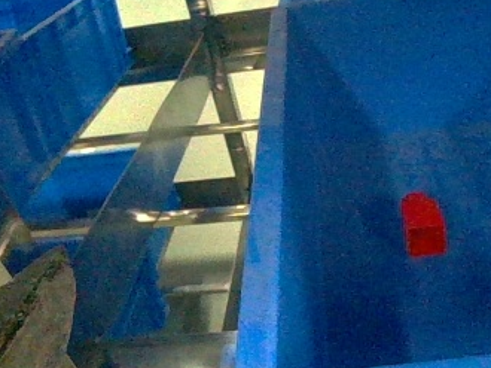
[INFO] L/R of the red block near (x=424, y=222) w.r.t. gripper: right
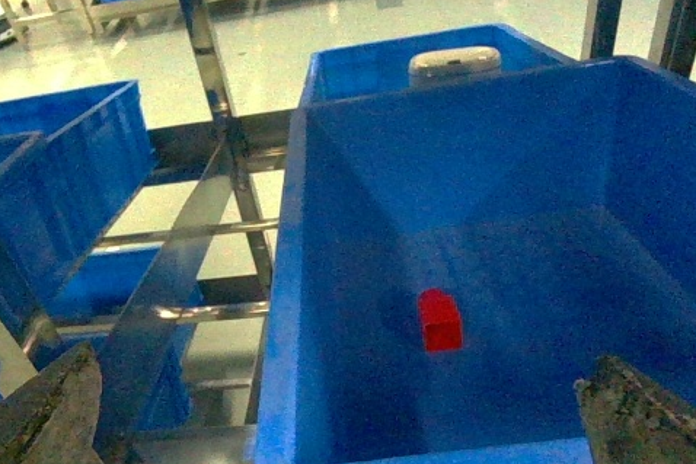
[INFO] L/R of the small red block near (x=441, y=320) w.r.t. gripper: right
